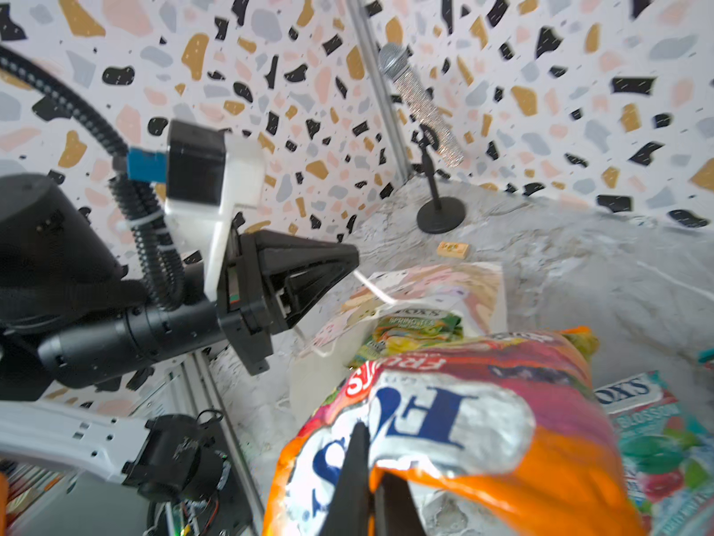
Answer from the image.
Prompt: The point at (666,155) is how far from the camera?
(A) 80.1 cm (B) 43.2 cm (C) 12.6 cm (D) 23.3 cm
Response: (B) 43.2 cm

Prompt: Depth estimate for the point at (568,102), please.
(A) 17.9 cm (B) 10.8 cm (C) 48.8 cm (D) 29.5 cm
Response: (C) 48.8 cm

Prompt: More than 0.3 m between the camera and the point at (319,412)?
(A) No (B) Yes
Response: (A) No

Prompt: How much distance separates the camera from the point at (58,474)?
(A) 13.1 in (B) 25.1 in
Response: (B) 25.1 in

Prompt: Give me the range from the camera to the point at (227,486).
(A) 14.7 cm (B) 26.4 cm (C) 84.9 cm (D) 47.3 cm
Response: (D) 47.3 cm

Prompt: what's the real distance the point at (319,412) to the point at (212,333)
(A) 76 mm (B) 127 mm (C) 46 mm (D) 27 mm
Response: (B) 127 mm

